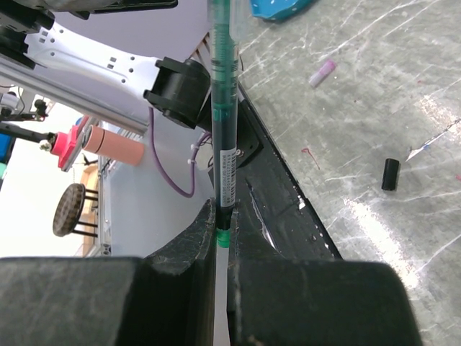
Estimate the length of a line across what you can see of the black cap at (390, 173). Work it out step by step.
Physical span ≈ 3.2 cm
Opposite edges: (388, 190), (393, 159)
Span in pixels = √((393 − 388)² + (190 − 159)²) = 31 px
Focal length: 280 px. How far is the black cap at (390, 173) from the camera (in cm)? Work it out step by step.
Distance from the camera = focal length × physical span / span in pixels = 280 × 3.2 / 31 = 28.9 cm
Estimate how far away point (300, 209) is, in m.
0.347
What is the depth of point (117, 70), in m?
0.388
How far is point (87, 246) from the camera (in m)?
1.955
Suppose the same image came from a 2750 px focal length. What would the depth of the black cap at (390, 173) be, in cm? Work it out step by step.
Distance from the camera = focal length × physical span / span in pixels = 2750 × 3.2 / 31 = 283.9 cm
